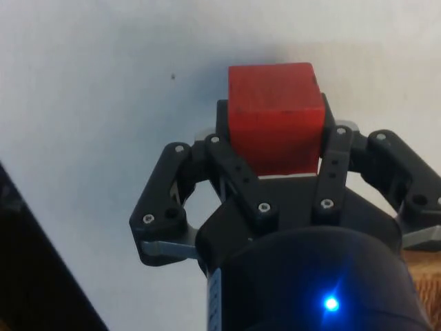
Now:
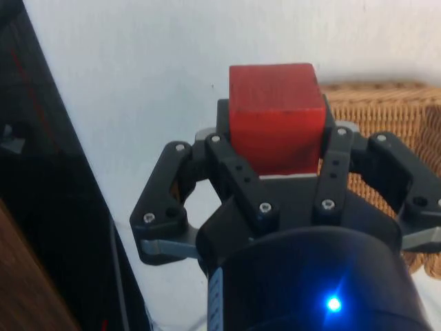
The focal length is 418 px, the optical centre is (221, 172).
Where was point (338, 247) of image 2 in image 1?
on the gripper
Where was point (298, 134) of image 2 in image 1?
moved
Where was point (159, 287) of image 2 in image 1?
out of view
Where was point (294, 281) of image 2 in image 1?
on the gripper
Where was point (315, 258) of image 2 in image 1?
on the gripper
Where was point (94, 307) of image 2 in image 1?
out of view
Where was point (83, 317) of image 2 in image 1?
out of view
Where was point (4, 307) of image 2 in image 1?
out of view
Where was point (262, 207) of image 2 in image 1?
moved
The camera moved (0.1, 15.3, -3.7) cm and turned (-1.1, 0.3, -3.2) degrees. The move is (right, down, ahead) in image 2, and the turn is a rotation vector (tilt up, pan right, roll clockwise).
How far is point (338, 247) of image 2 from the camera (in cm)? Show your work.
Same point in image 1: it moves with the camera, so can't triangulate
Depth ≈ 11.4 cm
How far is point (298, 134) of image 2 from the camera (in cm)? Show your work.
Same point in image 1: it moved, so can't triangulate
Depth ≈ 18.5 cm
